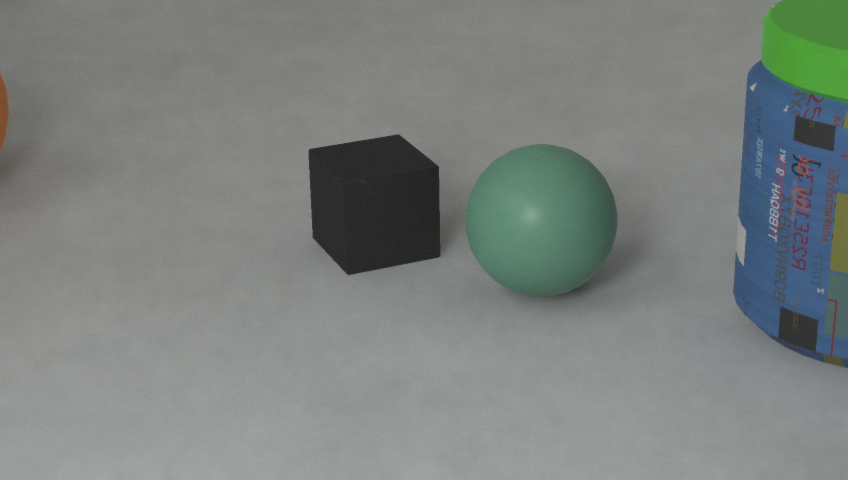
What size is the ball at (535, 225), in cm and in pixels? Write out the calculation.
Actual span ≈ 4.8 cm
Edges: (488, 273), (594, 167)
Span in the image = √((594 − 488)² + (273 − 167)²) = 150 px
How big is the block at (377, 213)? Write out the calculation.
Actual span ≈ 4.6 cm
Edges: (365, 140), (386, 267)
Span in the image = √((386 − 365)² + (267 − 140)²) = 129 px
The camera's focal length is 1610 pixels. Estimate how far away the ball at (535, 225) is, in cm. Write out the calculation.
Depth = focal length × actual span / span in the image = 1610 × 4.8 / 150 = 51.5 cm
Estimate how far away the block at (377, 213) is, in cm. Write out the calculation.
Depth = focal length × actual span / span in the image = 1610 × 4.6 / 129 = 57.4 cm
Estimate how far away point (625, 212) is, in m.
0.59
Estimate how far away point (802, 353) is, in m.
0.48
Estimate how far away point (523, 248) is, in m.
0.50
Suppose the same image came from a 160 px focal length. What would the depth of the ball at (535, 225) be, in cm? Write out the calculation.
Depth = focal length × actual span / span in the image = 160 × 4.8 / 150 = 5.1 cm
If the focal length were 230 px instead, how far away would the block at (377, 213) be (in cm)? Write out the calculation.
Depth = focal length × actual span / span in the image = 230 × 4.6 / 129 = 8.2 cm
